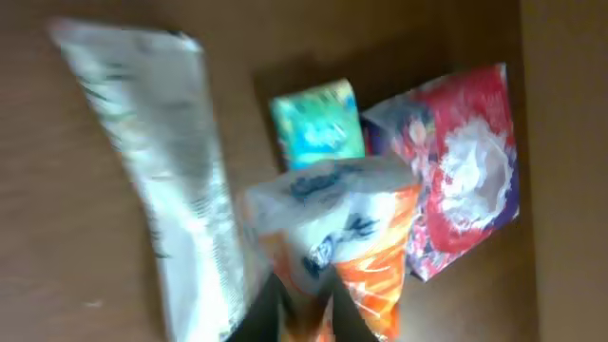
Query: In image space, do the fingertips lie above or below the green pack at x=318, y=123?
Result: below
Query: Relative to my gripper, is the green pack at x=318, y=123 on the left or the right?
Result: right
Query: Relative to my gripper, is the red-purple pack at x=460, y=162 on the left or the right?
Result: right
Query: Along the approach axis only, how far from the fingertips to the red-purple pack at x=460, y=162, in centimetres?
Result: 11
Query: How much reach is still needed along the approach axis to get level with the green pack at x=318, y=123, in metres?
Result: 0.12
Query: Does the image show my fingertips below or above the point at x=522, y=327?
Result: above
